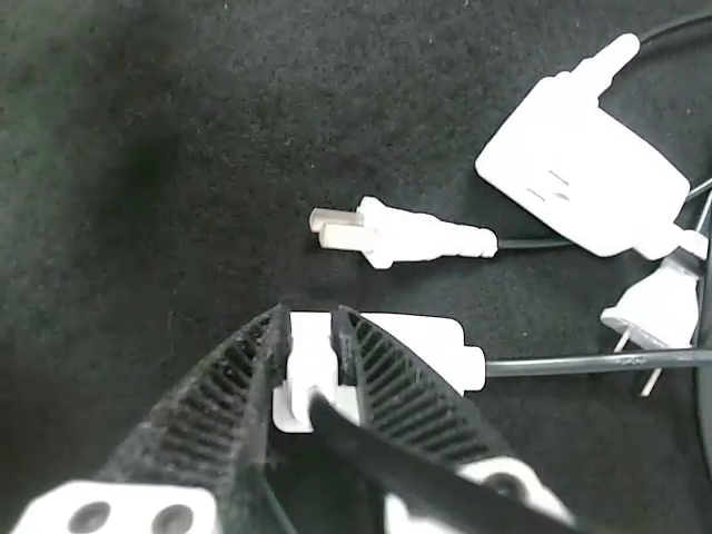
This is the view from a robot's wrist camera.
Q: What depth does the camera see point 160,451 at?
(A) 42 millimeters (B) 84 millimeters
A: B
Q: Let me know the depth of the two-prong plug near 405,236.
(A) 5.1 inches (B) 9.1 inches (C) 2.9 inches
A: A
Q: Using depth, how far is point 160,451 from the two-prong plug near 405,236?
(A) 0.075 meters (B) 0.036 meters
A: A
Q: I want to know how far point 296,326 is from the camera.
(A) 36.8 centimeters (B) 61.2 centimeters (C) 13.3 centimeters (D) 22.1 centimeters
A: C
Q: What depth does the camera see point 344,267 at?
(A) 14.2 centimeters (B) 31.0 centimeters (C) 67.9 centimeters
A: A
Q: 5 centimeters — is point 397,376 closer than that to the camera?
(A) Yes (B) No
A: B
